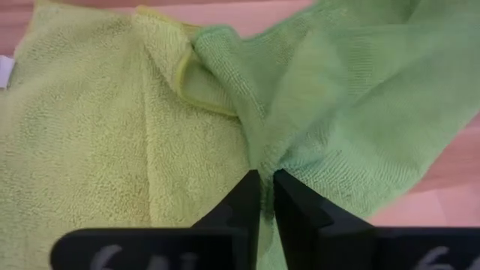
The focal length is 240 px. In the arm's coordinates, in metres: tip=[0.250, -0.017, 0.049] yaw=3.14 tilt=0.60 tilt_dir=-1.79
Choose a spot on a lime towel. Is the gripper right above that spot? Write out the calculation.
Lime towel: pixel (91, 135)
Going straight down, the gripper lands at: (243, 185)
Offset right in the image ≈ -0.106 m
Offset up in the image ≈ 0.034 m
Image right, in the arm's axes = (cos(yaw), sin(yaw)) = (cos(3.14), sin(3.14)) = (-1.000, 0.002)
Image up, in the arm's axes = (-sin(yaw), cos(yaw)) = (-0.002, -1.000)
Move = offset right × image right + offset up × image up = -0.106 × (-1.000, 0.002) + 0.034 × (-0.002, -1.000) = (0.106, -0.034) m
Target = tip + move = (0.250, -0.017) + (0.106, -0.034) = (0.356, -0.051) m
Length of the move = √(0.106² + (-0.034)²) = 0.111 m
Lined up (within 0.02 m)? 0.111 ≥ 0.02, so no
